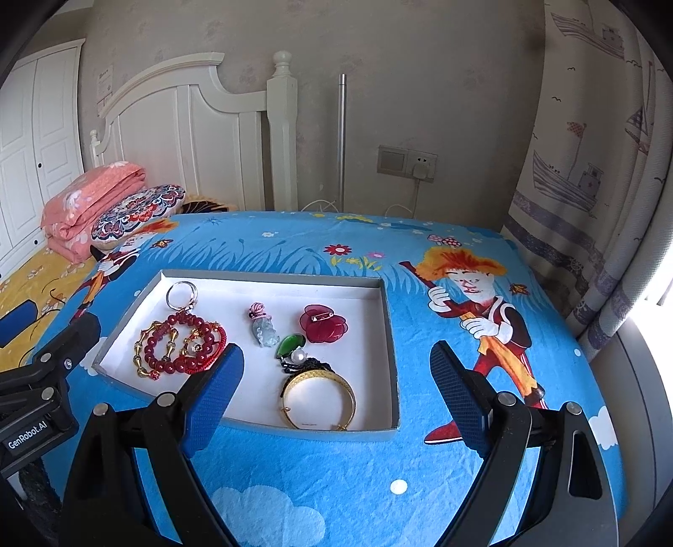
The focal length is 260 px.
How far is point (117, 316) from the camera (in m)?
0.257
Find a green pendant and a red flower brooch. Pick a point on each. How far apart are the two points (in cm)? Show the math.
Green pendant: at (290, 342), depth ≈ 23.9 cm
Red flower brooch: at (319, 322), depth ≈ 24.0 cm
Gap across the image ≈ 3.4 cm
Depth gap = 24.0 - 23.9 = 0.1 cm
Distance = √(gap across the image² + depth gap²) = √(3.4² + 0.1²) = 3.4 cm
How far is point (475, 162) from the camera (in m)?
0.626
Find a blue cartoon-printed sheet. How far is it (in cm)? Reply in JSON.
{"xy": [279, 490], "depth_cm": 13.6}
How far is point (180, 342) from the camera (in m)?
0.233
